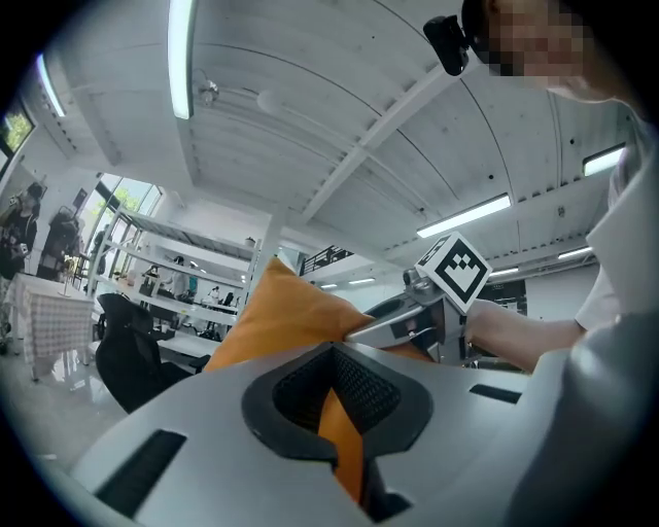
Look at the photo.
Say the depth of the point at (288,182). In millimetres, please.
Maybe 1963 millimetres.
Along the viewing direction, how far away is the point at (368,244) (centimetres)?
Approximately 321.5 centimetres.
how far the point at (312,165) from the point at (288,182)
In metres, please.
Best guess: 0.474 metres.
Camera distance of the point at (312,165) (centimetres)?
165.6 centimetres from the camera.
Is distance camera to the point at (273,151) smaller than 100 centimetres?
no
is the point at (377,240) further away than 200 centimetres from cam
yes
